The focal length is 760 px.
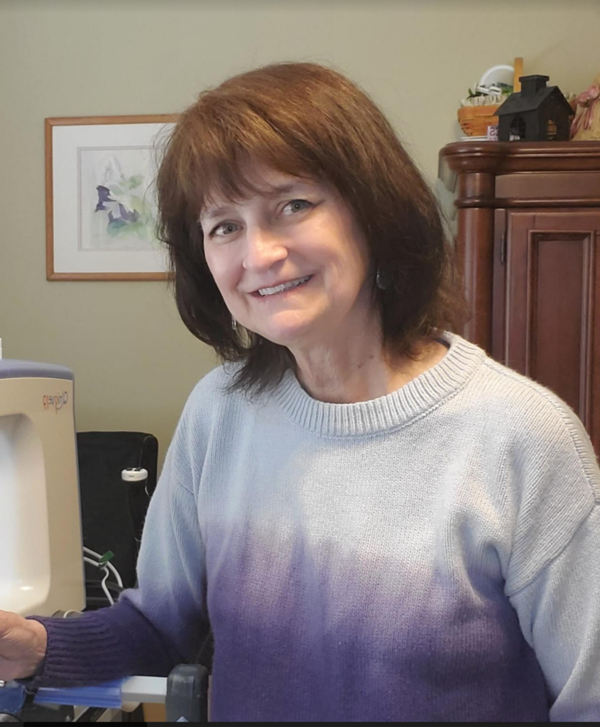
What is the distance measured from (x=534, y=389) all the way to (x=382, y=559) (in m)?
0.24

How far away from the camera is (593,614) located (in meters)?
0.73

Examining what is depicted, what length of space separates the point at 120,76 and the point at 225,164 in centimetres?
160

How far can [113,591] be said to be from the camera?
1.41 metres

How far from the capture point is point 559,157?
1.50 m

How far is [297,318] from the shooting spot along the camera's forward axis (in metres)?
0.78

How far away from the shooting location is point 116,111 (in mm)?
2162

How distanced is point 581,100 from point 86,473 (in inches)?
55.7

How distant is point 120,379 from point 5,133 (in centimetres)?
79

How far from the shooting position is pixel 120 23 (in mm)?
2146

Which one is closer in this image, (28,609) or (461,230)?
(28,609)

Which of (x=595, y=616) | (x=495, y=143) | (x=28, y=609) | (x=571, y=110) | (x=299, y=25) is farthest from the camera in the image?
(x=299, y=25)

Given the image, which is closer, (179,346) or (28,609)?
(28,609)

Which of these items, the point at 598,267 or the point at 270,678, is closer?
the point at 270,678

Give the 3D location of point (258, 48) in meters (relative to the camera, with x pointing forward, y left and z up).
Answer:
(2.10, 0.11, 0.87)

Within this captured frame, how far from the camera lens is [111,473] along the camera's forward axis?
5.75ft

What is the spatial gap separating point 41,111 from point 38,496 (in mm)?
1463

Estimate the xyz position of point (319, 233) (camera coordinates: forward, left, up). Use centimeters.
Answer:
(77, -2, 13)

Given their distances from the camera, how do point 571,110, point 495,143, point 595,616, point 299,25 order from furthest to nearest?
1. point 299,25
2. point 571,110
3. point 495,143
4. point 595,616

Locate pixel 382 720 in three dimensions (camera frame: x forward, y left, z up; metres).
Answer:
(0.77, -0.08, -0.36)

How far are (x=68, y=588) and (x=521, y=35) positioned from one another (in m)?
1.77

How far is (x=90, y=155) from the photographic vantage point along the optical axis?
218 cm

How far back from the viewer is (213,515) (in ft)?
3.02
